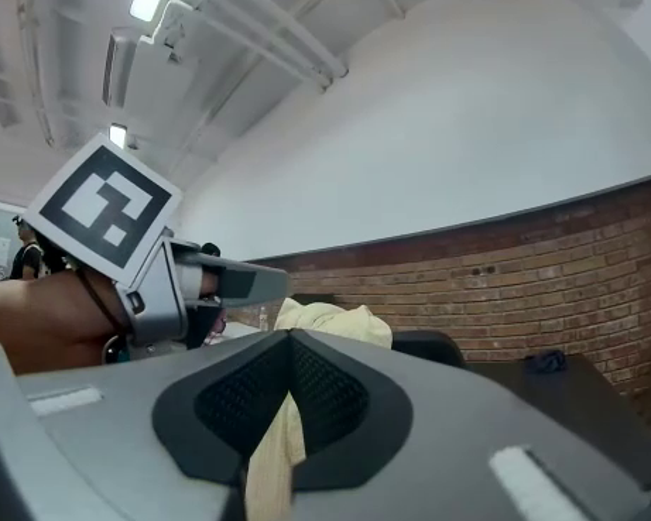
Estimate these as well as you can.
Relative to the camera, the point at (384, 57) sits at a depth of 112 cm.
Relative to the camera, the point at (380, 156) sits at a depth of 118 cm.
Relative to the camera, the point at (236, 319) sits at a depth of 237 cm.
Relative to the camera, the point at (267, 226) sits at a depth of 183 cm.
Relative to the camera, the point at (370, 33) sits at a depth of 117 cm.
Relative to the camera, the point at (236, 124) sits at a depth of 213 cm.
